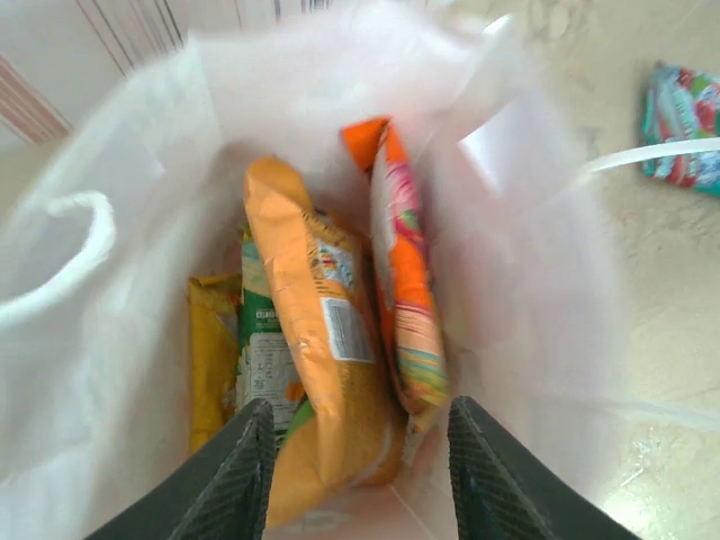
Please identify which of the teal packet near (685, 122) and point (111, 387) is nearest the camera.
point (111, 387)
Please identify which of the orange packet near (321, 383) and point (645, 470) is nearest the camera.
orange packet near (321, 383)
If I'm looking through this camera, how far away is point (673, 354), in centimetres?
40.5
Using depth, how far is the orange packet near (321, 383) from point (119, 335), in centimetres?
9.1
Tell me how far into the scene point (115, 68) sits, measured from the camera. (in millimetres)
363
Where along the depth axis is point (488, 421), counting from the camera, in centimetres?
8.2
